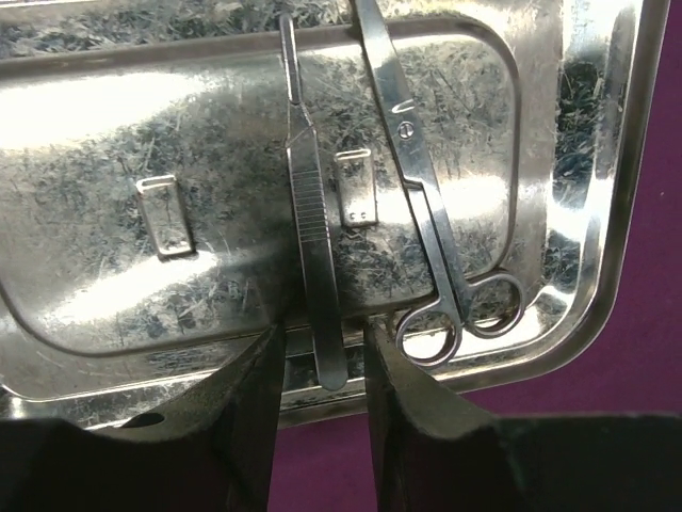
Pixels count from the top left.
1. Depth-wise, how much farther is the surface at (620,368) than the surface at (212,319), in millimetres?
roughly 39 millimeters
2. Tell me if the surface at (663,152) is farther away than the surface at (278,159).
yes
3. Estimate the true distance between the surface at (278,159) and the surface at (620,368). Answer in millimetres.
roughly 171 millimeters
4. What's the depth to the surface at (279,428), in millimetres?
roughly 156 millimeters
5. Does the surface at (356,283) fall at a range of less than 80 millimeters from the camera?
no
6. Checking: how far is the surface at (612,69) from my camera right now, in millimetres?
roughly 130 millimeters
